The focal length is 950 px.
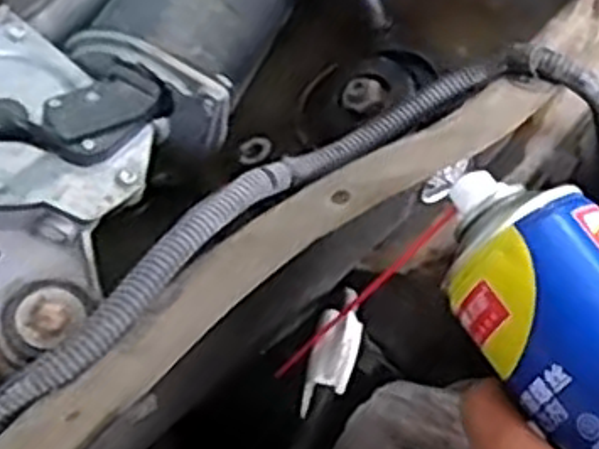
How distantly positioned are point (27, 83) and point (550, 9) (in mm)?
299

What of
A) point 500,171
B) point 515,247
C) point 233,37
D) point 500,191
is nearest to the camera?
point 515,247

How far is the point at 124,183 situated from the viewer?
1.171ft

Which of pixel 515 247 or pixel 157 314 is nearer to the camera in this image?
pixel 515 247

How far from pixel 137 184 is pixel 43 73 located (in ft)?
0.176

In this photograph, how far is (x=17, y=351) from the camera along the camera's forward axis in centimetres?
33.8

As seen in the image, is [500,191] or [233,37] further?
[233,37]

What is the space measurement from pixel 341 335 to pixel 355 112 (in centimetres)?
15.9

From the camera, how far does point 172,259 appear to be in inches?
13.73

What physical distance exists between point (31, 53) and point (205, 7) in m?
0.064

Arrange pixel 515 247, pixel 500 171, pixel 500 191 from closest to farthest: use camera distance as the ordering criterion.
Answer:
pixel 515 247 → pixel 500 191 → pixel 500 171

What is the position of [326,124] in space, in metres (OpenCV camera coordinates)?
(0.016, -0.055, 0.529)

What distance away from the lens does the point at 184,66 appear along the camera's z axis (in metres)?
0.362

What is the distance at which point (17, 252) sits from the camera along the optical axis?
35.7 centimetres

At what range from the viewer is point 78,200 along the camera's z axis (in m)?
0.351

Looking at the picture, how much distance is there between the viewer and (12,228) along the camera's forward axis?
14.21 inches

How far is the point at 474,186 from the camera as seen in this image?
34.4cm

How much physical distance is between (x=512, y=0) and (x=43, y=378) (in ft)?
1.140

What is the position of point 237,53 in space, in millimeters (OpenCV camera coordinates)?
(-23, -66, 385)

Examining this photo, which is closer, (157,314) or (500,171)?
(157,314)

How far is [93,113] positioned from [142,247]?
7.05 inches

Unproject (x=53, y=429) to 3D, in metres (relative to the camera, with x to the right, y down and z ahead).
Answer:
(-0.077, 0.066, 0.322)

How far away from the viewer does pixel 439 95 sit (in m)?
0.423
